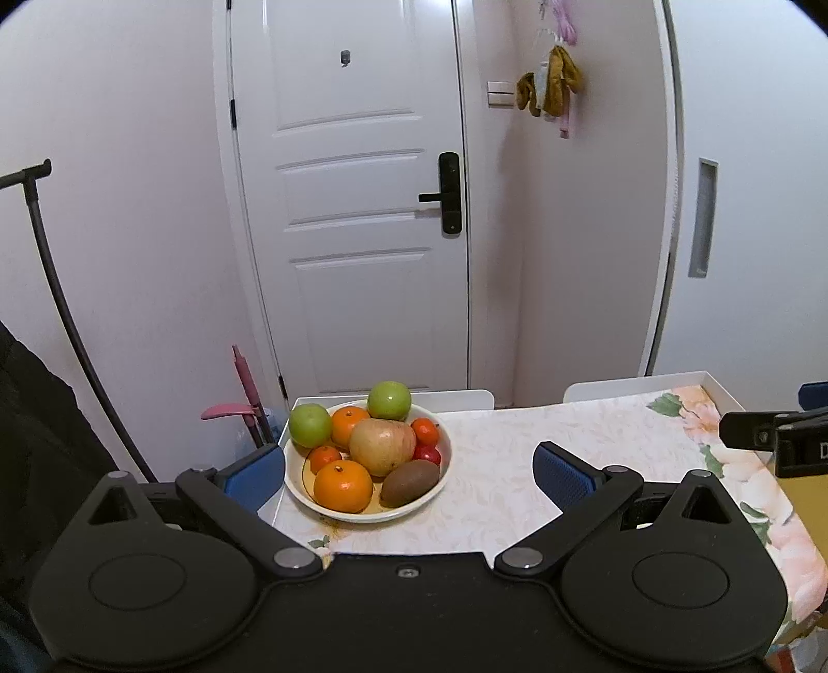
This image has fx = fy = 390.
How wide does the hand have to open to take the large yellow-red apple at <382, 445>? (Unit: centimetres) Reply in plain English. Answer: The real-world width of the large yellow-red apple at <382, 445> is close to 7.1 cm.
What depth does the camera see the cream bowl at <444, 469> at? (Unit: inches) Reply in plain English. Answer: Along the camera's viewing axis, the cream bowl at <444, 469> is 16.7 in out.
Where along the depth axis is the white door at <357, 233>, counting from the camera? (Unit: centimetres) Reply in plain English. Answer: Along the camera's viewing axis, the white door at <357, 233> is 126.9 cm out.
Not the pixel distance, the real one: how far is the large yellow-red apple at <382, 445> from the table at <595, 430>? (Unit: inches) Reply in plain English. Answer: A string stretched from the large yellow-red apple at <382, 445> to the table at <595, 430> would measure 11.7 in.
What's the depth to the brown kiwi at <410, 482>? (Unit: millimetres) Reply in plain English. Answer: The brown kiwi at <410, 482> is at a depth of 379 mm.
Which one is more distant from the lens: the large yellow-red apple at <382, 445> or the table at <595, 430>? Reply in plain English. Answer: In this photo, of the large yellow-red apple at <382, 445> and the table at <595, 430>, the more distant one is the table.
